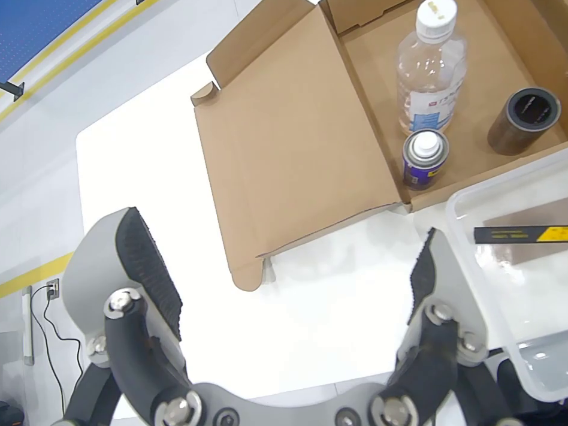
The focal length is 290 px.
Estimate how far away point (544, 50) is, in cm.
30.9
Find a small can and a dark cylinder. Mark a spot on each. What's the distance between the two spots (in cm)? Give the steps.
Small can: at (425, 150), depth ≈ 27.9 cm
Dark cylinder: at (531, 111), depth ≈ 29.6 cm
Offset across the image ≈ 13.7 cm
Depth offset = 29.6 − 27.9 = 1.7 cm
Total distance = √(offset across the image² + depth offset²) = √(13.7² + 1.7²) = 13.8 cm
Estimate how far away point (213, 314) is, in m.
0.452
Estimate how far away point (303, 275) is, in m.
0.412
